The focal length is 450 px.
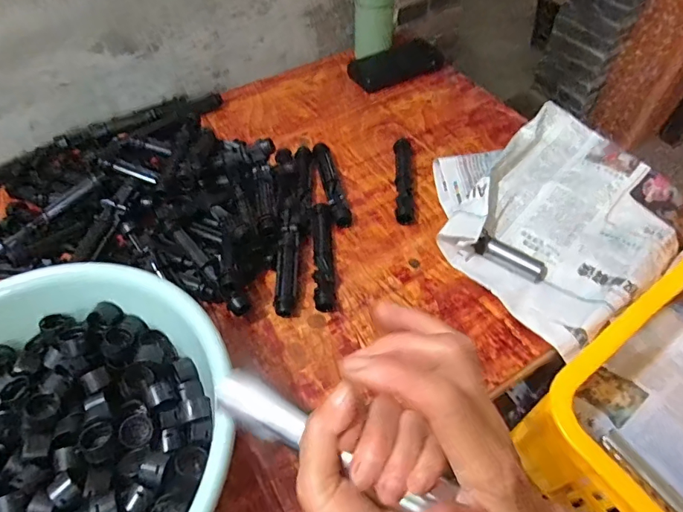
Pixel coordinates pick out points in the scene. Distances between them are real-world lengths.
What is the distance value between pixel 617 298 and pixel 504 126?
336 mm

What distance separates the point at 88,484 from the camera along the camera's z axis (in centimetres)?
34.2

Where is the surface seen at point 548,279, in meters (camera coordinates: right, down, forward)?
(0.239, 0.027, 0.524)

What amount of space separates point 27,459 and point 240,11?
0.64 meters

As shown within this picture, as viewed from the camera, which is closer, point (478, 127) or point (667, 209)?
point (667, 209)

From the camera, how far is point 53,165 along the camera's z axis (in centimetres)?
62.2

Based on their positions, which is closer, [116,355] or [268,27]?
[116,355]

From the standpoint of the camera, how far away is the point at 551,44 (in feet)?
5.54

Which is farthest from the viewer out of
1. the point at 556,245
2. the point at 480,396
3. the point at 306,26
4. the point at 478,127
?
the point at 306,26

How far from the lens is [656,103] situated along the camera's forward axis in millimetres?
1585

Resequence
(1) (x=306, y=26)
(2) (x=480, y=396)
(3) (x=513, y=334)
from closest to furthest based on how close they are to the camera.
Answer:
(2) (x=480, y=396), (3) (x=513, y=334), (1) (x=306, y=26)

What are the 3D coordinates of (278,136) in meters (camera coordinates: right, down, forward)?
(-0.095, -0.180, 0.684)

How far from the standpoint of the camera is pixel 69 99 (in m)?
0.65

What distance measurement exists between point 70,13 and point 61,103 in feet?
0.42

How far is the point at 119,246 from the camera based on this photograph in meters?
0.52

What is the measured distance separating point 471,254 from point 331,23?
19.92 inches

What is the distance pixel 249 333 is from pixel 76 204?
272mm

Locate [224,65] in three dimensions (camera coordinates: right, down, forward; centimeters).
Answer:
(-19.1, -31.0, 74.0)

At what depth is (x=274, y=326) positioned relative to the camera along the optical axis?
0.49 metres

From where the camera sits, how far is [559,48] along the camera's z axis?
1.67 m

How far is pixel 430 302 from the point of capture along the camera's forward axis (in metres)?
0.51

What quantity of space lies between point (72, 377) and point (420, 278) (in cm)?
36.2

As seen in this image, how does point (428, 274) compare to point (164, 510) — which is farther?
point (428, 274)
